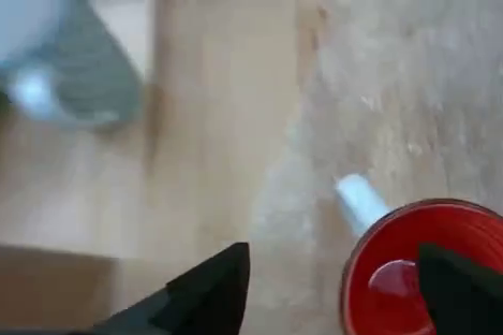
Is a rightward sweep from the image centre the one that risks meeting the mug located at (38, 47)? no
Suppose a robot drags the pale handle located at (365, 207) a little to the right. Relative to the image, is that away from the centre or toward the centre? away from the centre
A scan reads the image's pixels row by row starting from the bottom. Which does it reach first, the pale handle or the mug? the pale handle
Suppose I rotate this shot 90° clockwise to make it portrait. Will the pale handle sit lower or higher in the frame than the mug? lower
